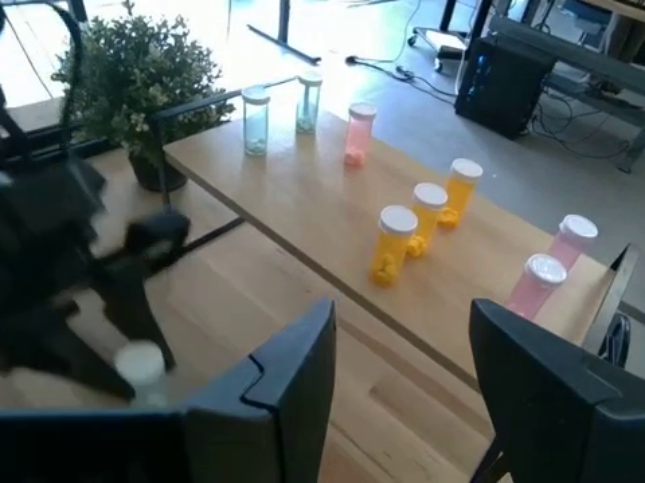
If the image is read out row by row starting from the top, is the pink white-capped medicine bottle seen at [362, 112] reached after the white cap seen at [397, 222]?
No.

If the photo is cropped starting at the lower edge, would the pink white-capped medicine bottle seen at [362, 112] be removed before the white cap seen at [397, 222]?
No.

